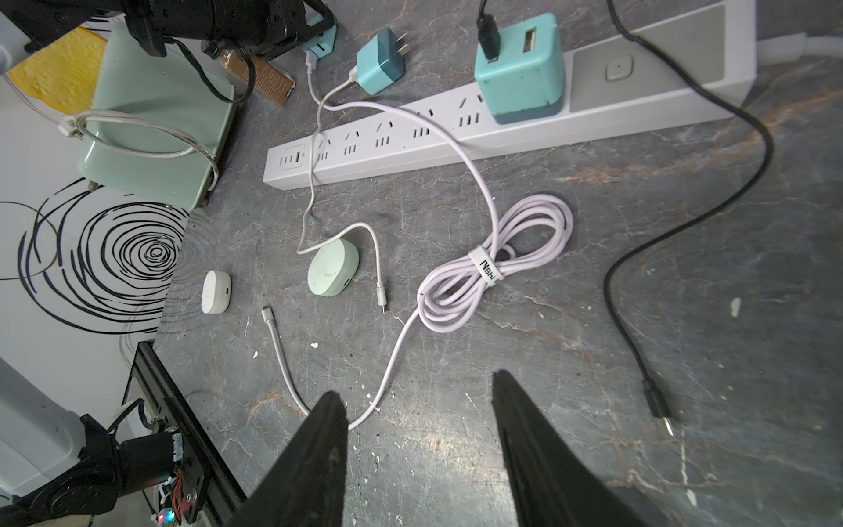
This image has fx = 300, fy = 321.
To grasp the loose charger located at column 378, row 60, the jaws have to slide left.
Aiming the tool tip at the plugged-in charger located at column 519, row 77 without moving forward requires 2.3 inches to the right and 4.0 inches up.
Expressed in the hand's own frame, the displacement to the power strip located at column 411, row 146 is 0.3 inches to the left, 2.3 inches up and 8.5 inches forward.
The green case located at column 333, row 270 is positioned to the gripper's left.
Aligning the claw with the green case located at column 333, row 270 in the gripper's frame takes 3.4 inches to the left and 2.0 inches down.
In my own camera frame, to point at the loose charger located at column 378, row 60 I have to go up.
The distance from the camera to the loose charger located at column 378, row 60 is 12.7 inches.
